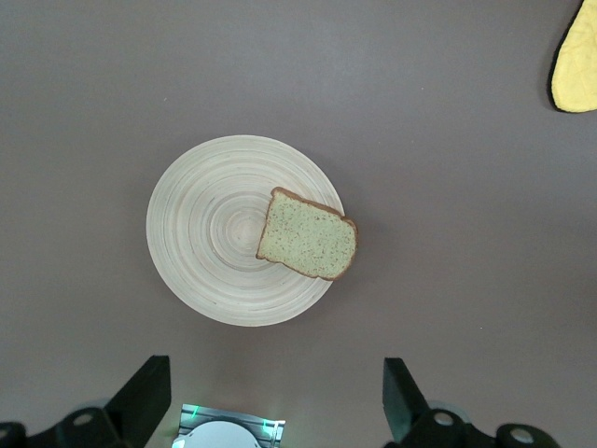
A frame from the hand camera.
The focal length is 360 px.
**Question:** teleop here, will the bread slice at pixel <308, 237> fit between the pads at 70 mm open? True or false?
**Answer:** False.

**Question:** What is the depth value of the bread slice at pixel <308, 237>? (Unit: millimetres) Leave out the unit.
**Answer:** 531

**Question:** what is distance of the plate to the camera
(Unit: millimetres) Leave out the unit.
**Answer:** 551

